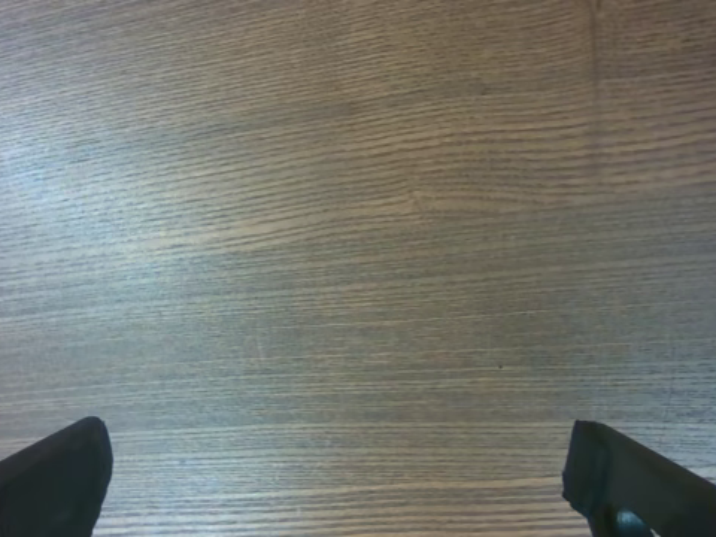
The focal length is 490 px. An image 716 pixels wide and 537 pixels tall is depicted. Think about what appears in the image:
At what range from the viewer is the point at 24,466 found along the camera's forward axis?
0.069m

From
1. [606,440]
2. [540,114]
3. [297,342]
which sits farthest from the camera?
[297,342]

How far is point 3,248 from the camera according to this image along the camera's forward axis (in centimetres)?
23.5

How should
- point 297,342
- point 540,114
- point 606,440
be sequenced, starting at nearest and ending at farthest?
point 606,440
point 540,114
point 297,342

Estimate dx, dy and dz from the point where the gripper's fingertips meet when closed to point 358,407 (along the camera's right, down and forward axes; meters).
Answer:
(0.003, 0.030, 0.129)

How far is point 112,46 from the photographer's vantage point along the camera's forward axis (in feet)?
0.709

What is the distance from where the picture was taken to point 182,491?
240 millimetres

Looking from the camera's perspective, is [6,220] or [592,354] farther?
[6,220]

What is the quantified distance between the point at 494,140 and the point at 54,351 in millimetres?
233

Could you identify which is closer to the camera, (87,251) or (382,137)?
(382,137)

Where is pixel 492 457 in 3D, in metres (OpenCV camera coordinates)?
(0.061, 0.085, 0.219)

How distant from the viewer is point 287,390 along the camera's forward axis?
227mm

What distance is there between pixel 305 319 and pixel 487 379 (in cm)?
8.6

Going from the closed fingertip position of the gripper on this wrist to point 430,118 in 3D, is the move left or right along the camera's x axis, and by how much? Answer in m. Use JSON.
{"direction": "right", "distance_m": 0.033}

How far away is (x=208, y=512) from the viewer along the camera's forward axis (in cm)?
24.0

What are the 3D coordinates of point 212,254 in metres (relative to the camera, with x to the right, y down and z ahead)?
(-0.068, -0.007, 0.223)

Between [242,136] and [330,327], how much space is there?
0.310ft

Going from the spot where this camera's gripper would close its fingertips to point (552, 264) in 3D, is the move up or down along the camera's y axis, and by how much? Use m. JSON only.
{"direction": "up", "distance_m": 0.036}

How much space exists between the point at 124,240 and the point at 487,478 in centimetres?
20.2

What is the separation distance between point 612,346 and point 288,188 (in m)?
0.155

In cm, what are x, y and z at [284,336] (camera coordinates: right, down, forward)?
(-3.4, 3.1, 22.4)

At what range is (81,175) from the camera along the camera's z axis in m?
0.225

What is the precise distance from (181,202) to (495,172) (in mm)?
141

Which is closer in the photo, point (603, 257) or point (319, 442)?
point (603, 257)

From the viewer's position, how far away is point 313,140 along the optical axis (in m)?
0.211

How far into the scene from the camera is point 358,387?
0.731 ft

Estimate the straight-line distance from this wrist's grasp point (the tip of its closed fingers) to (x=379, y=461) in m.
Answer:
0.143
